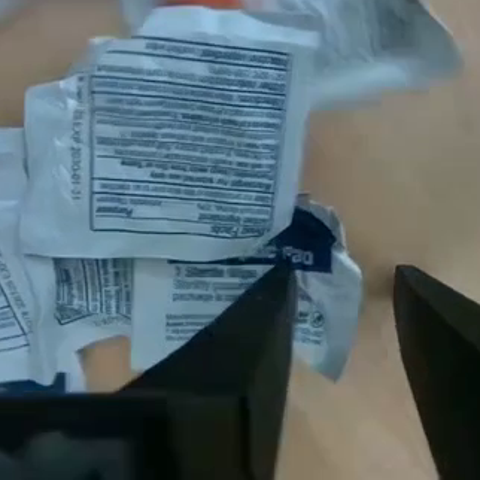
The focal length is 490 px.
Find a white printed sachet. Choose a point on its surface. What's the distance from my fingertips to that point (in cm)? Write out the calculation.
Where the fingertips would meet: at (353, 295), depth ≈ 10.9 cm
White printed sachet: at (142, 179), depth ≈ 10.3 cm
Ahead = object depth - fingertip depth = 10.3 - 10.9 = -0.6 cm
Right of the fingertips ≈ -4.5 cm
Down from the fingertips ≈ -2.5 cm
Distance = sqrt(ahead^2 + right^2 + down^2) = sqrt((-0.6)^2 + (-4.5)^2 + (-2.5)^2) = 5.2 cm
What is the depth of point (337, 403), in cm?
11.2
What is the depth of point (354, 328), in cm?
10.6
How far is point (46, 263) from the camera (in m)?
0.11
